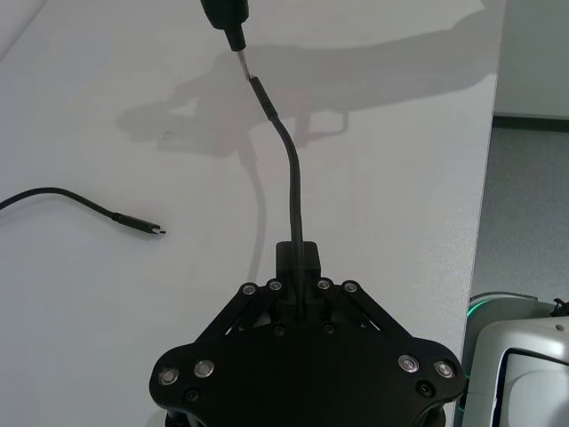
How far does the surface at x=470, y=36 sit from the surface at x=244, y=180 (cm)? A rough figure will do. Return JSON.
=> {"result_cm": 23}
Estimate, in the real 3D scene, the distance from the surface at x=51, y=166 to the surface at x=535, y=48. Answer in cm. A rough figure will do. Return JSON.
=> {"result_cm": 110}
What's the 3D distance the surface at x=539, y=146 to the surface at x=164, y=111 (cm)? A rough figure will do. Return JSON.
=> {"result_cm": 124}
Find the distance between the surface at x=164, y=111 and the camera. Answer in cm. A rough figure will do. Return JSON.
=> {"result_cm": 32}
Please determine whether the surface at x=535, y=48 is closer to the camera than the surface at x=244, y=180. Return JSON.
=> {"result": false}
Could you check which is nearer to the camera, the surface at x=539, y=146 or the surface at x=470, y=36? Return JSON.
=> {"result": "surface at x=470, y=36"}
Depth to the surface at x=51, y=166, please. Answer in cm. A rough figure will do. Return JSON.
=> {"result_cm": 29}
